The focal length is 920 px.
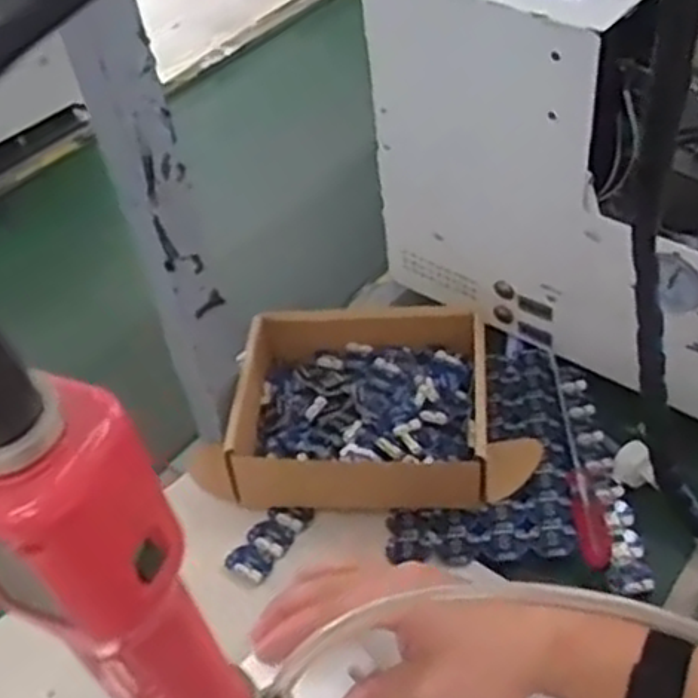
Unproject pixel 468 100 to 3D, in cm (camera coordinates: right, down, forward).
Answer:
(7.6, -15.9, 57.9)

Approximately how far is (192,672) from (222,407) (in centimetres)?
37.3

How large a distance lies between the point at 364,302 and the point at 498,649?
1.338 ft

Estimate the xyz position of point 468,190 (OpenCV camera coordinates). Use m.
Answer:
(0.083, -0.110, 0.630)

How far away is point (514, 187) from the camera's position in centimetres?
60.0

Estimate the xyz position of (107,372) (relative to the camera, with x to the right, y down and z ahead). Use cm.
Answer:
(-26.5, 2.4, 105.4)

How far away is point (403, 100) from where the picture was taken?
615mm

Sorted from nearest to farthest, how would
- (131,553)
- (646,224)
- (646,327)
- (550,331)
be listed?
1. (131,553)
2. (646,224)
3. (646,327)
4. (550,331)

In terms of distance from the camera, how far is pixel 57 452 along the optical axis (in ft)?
0.596

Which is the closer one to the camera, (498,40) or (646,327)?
(646,327)

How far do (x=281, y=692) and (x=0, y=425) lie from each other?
0.751 ft

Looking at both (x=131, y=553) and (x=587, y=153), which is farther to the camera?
(x=587, y=153)

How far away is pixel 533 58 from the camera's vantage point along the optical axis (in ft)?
1.709

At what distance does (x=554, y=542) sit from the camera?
0.574 metres

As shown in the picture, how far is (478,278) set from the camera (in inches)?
26.77

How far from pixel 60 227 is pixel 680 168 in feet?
2.115

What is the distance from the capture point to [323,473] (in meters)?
0.597

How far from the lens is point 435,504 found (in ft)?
1.957

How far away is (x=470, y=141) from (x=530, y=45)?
9.6 cm

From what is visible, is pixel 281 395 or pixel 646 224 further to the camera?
pixel 281 395

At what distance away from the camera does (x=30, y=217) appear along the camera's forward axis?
96.9 cm

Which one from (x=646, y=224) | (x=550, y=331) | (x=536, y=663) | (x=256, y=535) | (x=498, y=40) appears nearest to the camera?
(x=646, y=224)

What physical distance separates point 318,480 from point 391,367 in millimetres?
103
